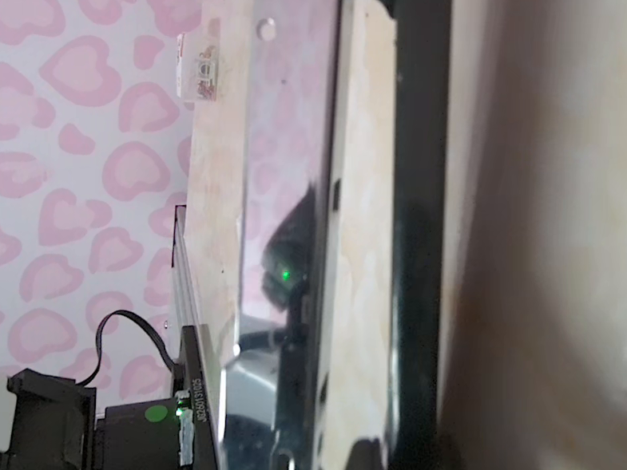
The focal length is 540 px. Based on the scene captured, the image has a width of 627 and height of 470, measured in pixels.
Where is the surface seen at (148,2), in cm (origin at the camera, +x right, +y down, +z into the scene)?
(-18.0, -24.5, 61.4)

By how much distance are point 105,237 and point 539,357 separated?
27.37 inches

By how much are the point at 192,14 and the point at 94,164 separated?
202 millimetres

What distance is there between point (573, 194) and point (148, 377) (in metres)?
0.847

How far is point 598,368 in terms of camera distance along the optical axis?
0.255 feet

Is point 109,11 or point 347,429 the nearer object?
point 347,429

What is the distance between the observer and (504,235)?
0.320 feet

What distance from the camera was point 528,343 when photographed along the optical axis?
93mm

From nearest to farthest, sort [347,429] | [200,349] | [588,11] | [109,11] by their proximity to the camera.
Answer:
[588,11], [347,429], [200,349], [109,11]

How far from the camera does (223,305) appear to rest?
39.3 cm

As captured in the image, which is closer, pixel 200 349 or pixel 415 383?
pixel 415 383

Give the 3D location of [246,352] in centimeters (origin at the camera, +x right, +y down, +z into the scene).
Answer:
(-1.1, 1.9, 10.3)

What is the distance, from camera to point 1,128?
63.9 centimetres

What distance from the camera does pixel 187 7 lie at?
2.047ft

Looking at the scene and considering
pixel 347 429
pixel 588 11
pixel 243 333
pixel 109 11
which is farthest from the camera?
pixel 109 11

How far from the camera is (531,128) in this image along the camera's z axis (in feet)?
0.288

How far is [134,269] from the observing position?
752mm

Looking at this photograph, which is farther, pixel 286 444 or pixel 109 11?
pixel 109 11

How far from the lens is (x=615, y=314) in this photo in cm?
7.3

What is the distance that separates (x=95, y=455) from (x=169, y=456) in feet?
0.156

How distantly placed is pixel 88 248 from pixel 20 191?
0.097 metres

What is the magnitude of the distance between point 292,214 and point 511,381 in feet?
0.161

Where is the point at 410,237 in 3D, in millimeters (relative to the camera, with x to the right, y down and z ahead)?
(16, 0, 83)
